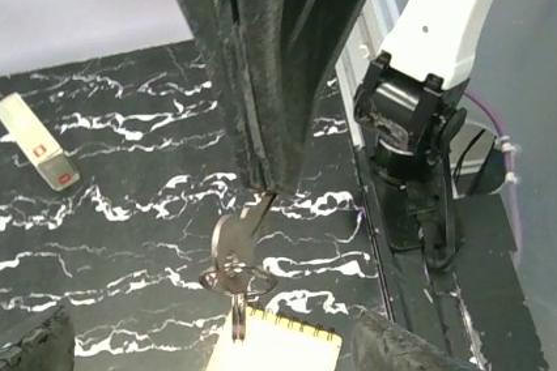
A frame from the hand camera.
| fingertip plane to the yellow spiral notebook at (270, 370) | 16 cm |
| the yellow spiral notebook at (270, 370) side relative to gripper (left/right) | right |
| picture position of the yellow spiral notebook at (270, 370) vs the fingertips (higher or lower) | lower |
